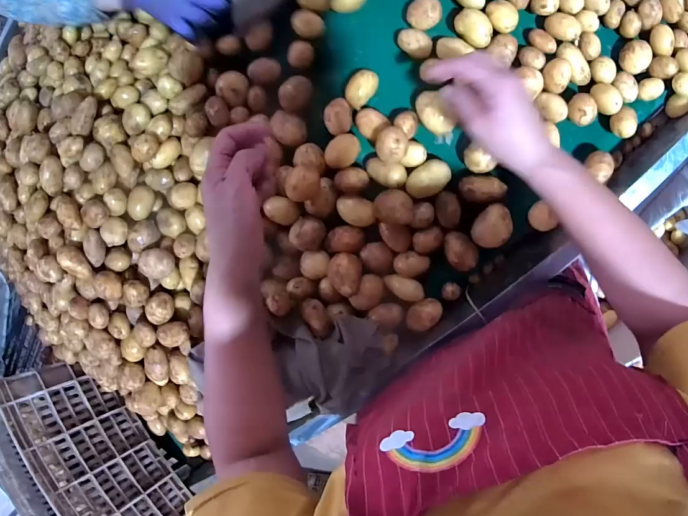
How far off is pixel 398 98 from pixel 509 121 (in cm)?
17.8

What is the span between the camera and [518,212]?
1.391 feet

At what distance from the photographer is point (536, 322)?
32.5cm

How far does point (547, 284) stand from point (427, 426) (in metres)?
0.25

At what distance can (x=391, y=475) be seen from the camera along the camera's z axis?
0.657 ft

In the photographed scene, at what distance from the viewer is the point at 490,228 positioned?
0.41m

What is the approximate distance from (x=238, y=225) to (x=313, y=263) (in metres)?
0.18

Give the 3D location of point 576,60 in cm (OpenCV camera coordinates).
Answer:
(27.0, -23.4, 34.6)

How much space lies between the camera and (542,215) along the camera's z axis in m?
0.41

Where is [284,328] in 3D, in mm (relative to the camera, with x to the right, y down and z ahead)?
(-75, 88, 467)

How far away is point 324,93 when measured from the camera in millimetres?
446

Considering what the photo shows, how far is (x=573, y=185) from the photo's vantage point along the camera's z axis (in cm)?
28.0

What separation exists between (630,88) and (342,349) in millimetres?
490

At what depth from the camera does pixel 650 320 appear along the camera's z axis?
0.26 metres

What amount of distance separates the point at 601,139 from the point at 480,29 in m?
0.21

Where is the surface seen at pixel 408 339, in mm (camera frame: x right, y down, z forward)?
(81, 106, 484)

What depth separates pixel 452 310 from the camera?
0.47 meters
